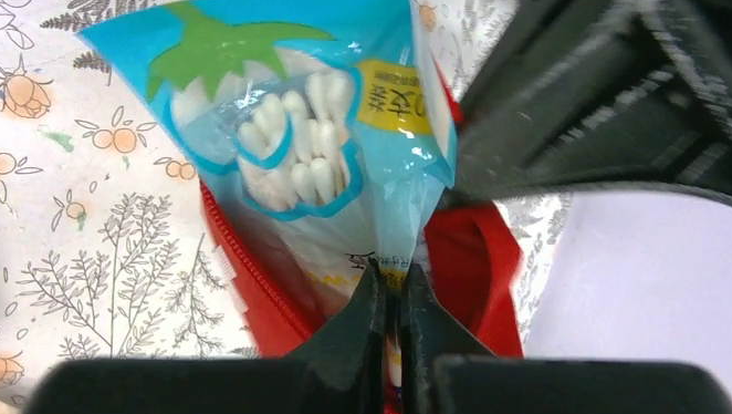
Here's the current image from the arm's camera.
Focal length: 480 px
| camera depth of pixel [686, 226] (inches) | 19 |
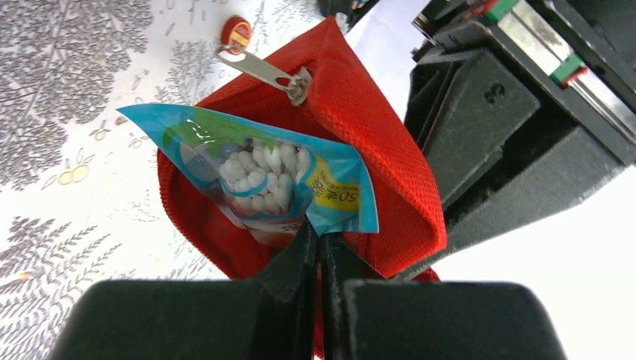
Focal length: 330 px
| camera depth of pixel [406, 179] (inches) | 3 |
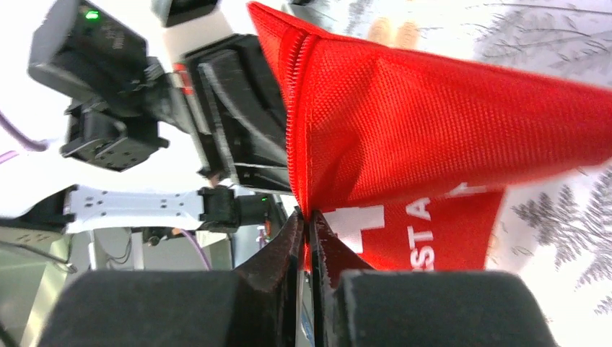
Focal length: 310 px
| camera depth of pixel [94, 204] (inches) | 18 |
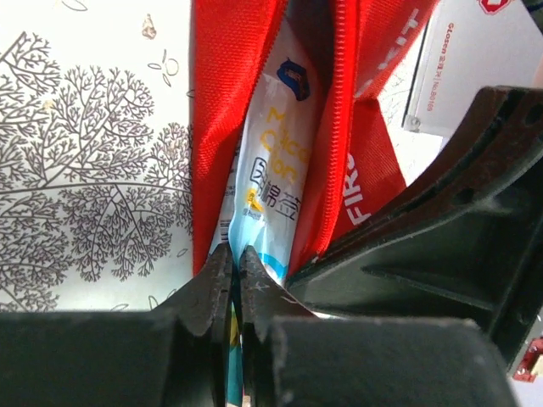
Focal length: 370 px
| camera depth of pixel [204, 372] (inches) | 2 |
